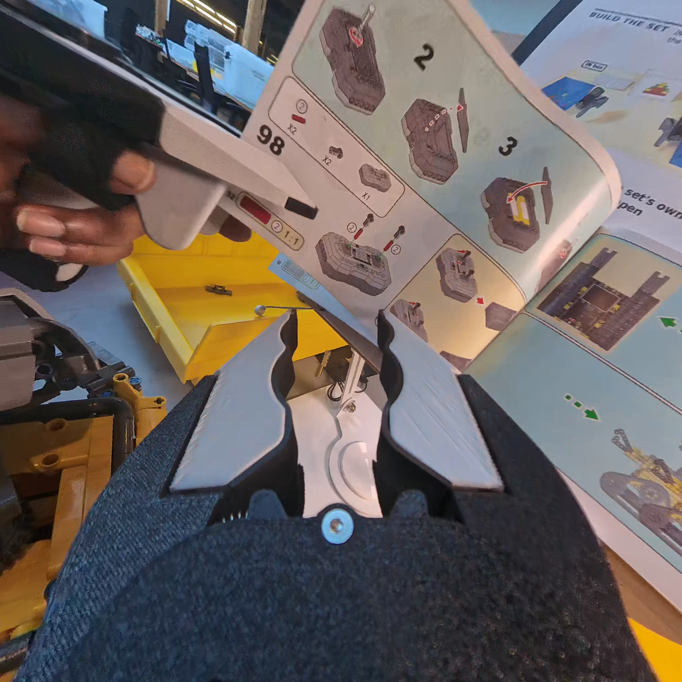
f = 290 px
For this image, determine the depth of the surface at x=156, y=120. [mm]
Around 101 millimetres.
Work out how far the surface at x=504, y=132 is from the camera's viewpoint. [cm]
12.1 centimetres.
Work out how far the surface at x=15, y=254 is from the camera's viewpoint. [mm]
It's about 147 millimetres away.
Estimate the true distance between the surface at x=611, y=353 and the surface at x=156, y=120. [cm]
Estimated: 21.9 centimetres.
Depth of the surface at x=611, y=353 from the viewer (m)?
About 0.141 metres.
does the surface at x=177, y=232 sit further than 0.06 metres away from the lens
yes
